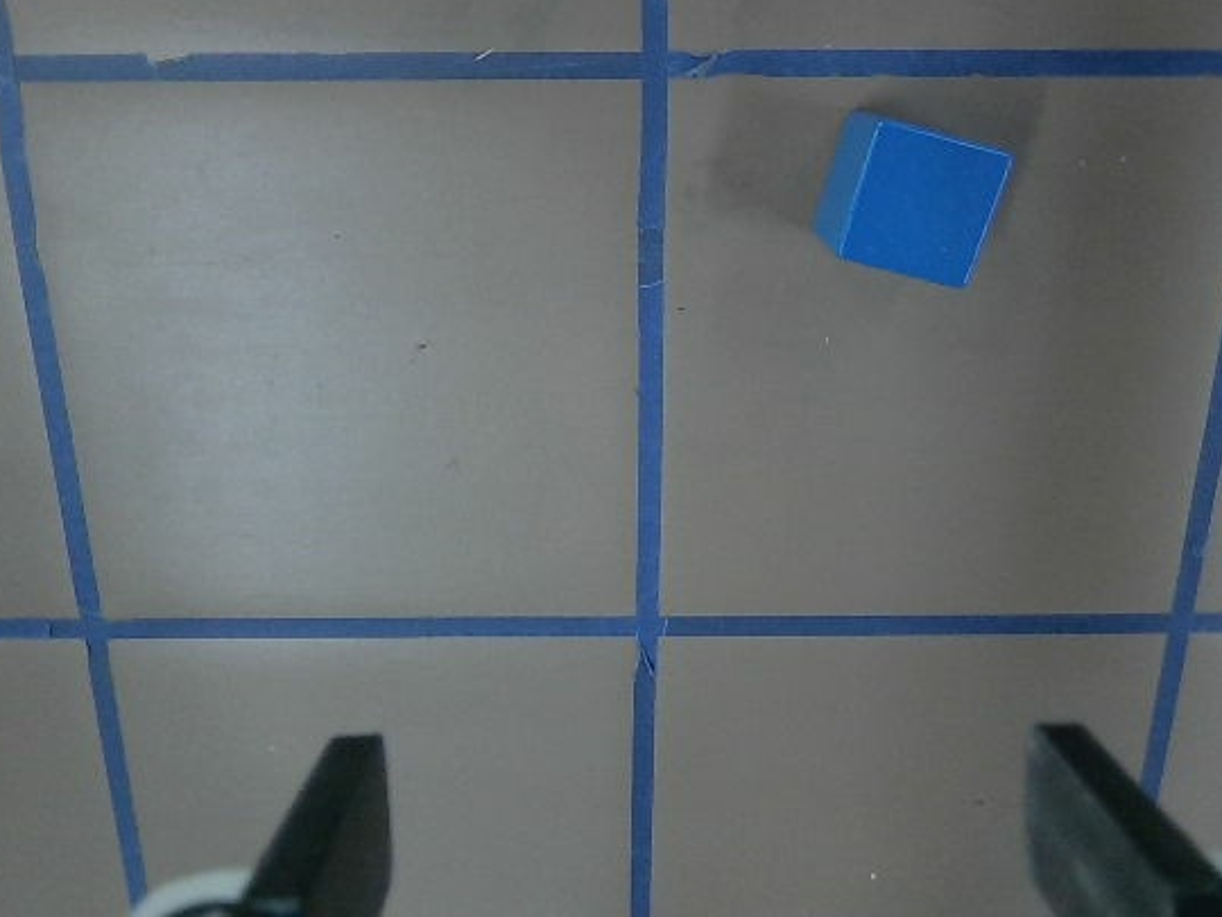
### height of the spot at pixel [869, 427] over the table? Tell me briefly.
It's 0.000m up.

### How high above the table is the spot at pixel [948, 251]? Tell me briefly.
It's 0.051m up.

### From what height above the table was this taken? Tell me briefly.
The camera is at 0.411m.

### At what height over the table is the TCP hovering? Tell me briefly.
I'd estimate 0.276m.

